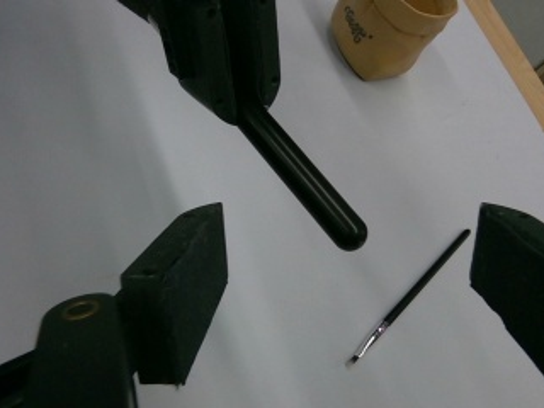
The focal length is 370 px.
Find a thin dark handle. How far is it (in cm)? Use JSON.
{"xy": [327, 206], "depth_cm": 11.9}
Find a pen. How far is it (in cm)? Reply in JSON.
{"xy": [408, 296], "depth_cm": 25.6}
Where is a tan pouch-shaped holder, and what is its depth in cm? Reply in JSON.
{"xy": [385, 29], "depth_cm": 27.9}
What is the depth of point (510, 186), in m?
0.345
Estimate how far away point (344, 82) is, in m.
0.315
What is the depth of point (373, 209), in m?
0.276
